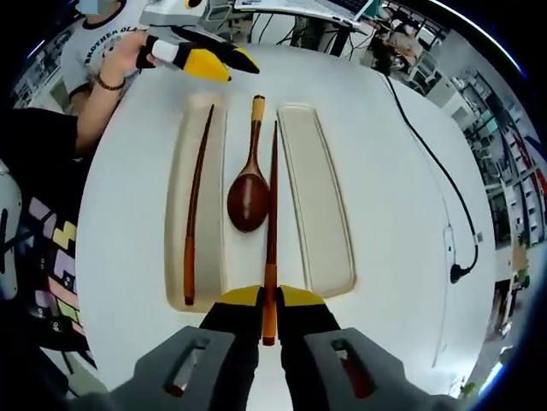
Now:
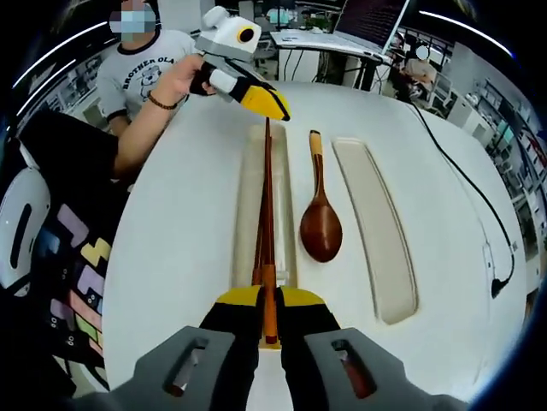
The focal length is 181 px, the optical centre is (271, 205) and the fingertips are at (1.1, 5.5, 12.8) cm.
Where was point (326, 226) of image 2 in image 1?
[249, 195]
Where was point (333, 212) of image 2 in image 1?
[263, 181]
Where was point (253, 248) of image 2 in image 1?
[185, 219]
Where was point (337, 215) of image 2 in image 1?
[267, 184]
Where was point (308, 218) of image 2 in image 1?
[235, 187]
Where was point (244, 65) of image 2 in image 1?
[195, 29]
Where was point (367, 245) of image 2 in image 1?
[300, 217]
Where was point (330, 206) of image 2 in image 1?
[260, 175]
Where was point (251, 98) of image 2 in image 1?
[193, 63]
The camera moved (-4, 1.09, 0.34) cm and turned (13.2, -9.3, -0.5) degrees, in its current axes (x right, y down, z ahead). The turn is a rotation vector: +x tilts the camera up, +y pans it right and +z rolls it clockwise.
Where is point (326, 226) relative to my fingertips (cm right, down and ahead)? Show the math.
Same point in image 1: (249, 195)
Lens distortion: small
With the camera's turn undone = (249, 195) rotated by (-13.2, 9.3, 0.5) degrees = (278, 237)
Disparity in x = 278 - 326 = -48 px
Pixels from centre = 278 - 271 = 7 px
Depth = (focal length · move right - pixels from centre · move ahead) / disparity = (181 · (-4) - 7 · 0.34) / (-48) = (-724 - 2.38) / (-48) = -726.38 / (-48) = 15.1 cm
Right of the camera ≈ 4.8 cm
Down from the camera ≈ 1.8 cm
From the fingertips = (right, down, depth) - fingertips = (4.8, 1.8, 15.1) - (1.1, 5.5, 12.8) = (3.7, -3.7, 2.3) cm
Would closing now pinch that exact spot? no
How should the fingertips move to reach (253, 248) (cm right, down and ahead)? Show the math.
Same point in image 1: (185, 219)
Lens distortion: too large to triangulate
Depth by eye ≈ 16.0 cm
Right of the camera = (x - centre x) · depth / focal length = (253 - 271) · 16.0 / 181 = -1.6 cm
Down from the camera = (y - centre y) · depth / focal length = (248 - 205) · 16.0 / 181 = 3.8 cm
From the fingertips = (right, down, depth) - fingertips = (-1.6, 3.8, 16.0) - (1.1, 5.5, 12.8) = (-2.7, -1.7, 3.2) cm
Would closing now pinch that exact spot? no
